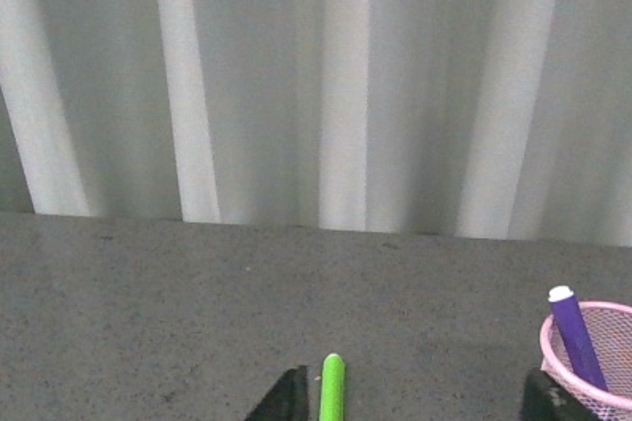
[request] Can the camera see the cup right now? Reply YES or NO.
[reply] YES
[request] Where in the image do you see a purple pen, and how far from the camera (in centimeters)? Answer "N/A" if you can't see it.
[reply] [575, 342], 36.7 centimetres
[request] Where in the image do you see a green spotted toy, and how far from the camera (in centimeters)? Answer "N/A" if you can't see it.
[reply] N/A
